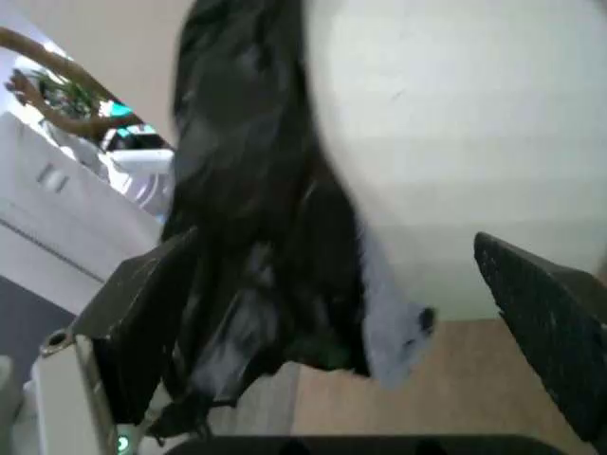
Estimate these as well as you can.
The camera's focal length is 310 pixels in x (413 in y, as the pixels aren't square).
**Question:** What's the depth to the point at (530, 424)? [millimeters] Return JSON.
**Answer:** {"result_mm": 453}

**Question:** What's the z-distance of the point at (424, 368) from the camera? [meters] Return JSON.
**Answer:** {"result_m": 0.624}

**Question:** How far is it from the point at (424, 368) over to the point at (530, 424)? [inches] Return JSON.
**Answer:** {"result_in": 7.6}

